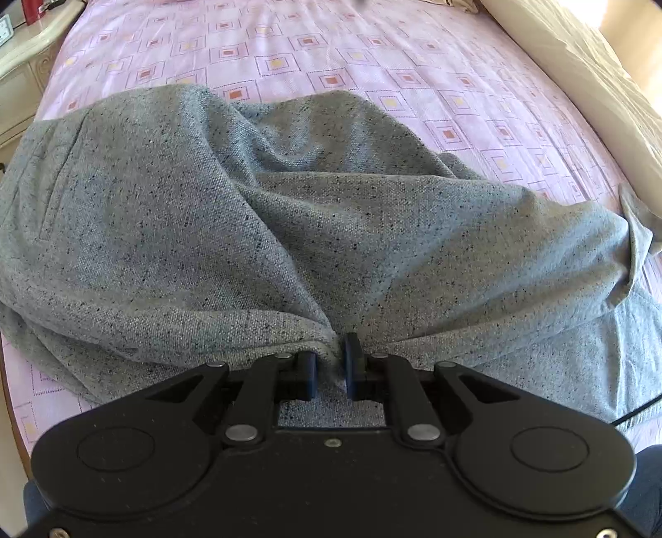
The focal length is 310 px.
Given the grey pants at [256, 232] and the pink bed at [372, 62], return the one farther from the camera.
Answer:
pink bed
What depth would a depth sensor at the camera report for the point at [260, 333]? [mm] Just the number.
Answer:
128
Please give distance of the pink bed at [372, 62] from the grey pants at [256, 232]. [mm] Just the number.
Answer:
250
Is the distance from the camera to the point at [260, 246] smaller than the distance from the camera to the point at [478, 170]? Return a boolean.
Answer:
true
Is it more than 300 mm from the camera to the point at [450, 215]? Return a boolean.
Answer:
false
